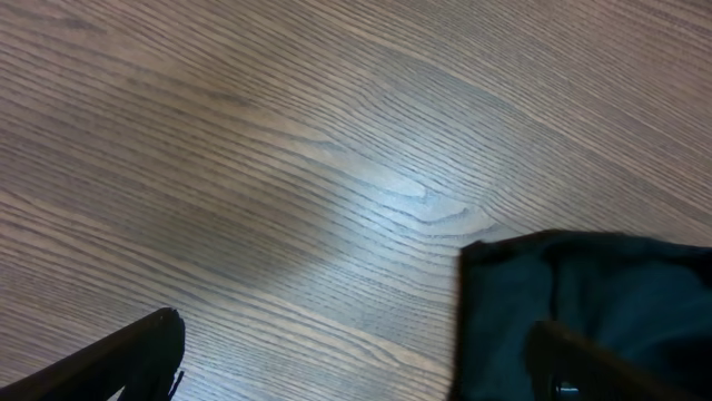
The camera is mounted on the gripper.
jaw tips to the dark cloth near (619, 284) forward along the approach axis - 0.178 metres
sideways offset of the dark cloth near (619, 284) from fingertips - 0.228 metres right
